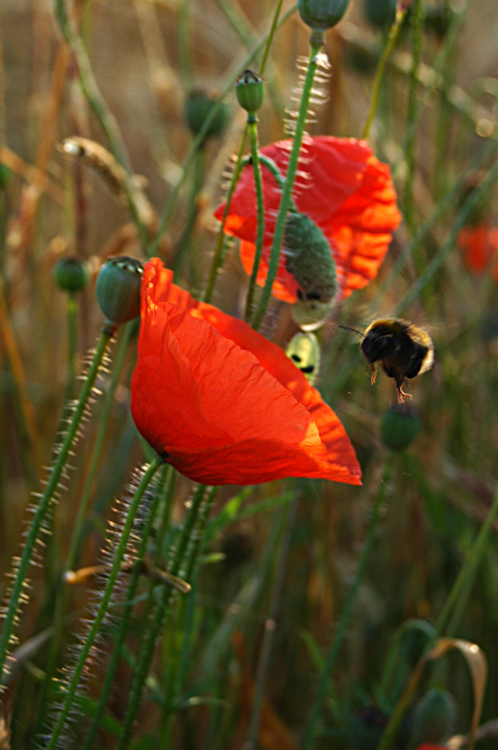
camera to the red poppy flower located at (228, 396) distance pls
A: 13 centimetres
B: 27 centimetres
B: 27 centimetres
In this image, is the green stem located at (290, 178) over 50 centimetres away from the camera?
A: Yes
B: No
B: No
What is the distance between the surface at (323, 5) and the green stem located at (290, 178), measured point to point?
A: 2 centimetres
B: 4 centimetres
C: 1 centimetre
B: 4 centimetres
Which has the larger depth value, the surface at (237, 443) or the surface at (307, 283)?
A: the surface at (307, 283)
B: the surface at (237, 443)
A: the surface at (307, 283)
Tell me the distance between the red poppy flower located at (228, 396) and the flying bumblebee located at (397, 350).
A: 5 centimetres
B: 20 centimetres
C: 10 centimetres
A: 5 centimetres
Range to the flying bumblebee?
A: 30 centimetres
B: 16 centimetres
A: 30 centimetres
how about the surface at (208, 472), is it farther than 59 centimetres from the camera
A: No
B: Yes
A: No
